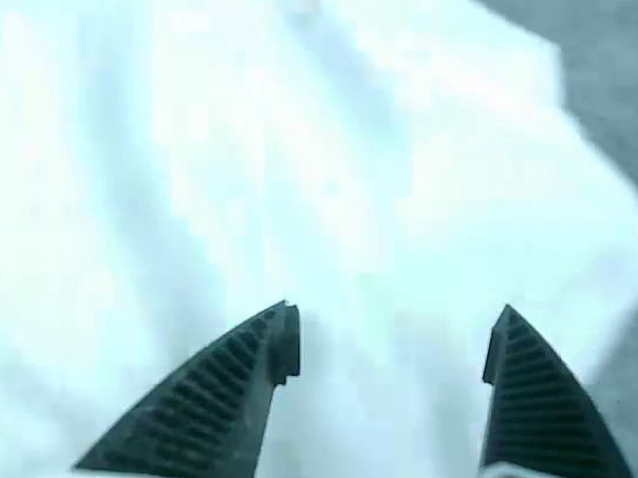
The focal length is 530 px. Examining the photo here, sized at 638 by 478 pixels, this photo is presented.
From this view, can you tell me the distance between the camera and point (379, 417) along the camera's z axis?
0.184m

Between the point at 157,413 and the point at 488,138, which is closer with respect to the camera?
the point at 157,413

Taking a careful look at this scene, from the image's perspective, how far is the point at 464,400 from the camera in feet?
0.588

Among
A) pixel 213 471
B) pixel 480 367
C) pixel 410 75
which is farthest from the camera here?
pixel 480 367

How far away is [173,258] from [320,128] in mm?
63

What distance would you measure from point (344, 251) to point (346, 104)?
1.75 inches

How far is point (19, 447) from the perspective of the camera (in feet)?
0.649

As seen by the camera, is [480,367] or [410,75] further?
[480,367]

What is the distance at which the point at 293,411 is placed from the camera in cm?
18.5

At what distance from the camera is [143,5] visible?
0.150 metres

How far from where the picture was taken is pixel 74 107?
15.9 centimetres

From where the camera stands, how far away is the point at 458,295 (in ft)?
0.551

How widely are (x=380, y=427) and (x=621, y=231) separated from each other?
0.101m

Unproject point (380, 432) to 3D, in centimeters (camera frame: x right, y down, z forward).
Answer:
(2.2, 6.8, 18.5)

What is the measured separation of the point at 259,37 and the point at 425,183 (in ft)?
0.209

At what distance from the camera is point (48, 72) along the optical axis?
0.157m

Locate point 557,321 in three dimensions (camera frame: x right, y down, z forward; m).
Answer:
(0.077, 0.027, 0.168)

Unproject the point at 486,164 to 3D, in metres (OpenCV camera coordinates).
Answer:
(0.049, -0.022, 0.155)

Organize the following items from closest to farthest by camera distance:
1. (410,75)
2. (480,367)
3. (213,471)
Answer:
1. (213,471)
2. (410,75)
3. (480,367)

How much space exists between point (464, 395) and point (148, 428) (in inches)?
4.75

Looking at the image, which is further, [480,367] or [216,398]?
[480,367]

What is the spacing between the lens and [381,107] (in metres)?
0.153

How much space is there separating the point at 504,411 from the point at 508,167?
0.085m
